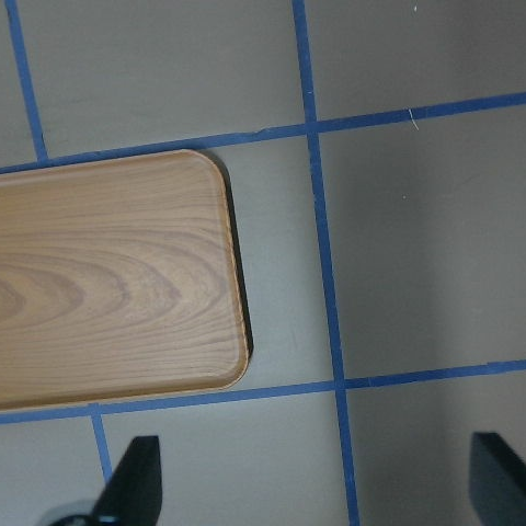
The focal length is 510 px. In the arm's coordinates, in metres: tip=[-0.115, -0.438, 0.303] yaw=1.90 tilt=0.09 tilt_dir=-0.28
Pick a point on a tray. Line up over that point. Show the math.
Tray: at (80, 282)
Spot straight below the gripper: (304, 266)
Gap right in the image ≈ -0.209 m
Gap up in the image ≈ -0.014 m
Image right, in the arm's axes = (cos(yaw), sin(yaw)) = (cos(1.90), sin(1.90)) = (-0.323, 0.946)
Image up, in the arm's axes = (-sin(yaw), cos(yaw)) = (-0.946, -0.323)
Move = gap right · image right + gap up · image up = -0.209 · (-0.323, 0.946) + (-0.014) · (-0.946, -0.323) = (0.081, -0.193) m
Target = tip + move = (-0.115, -0.438) + (0.081, -0.193) = (-0.034, -0.631) m
Length of the move = √(0.081² + (-0.193)²) = 0.209 m
Lined up before the move (within 0.02 m)? 0.209 ≥ 0.02, so no
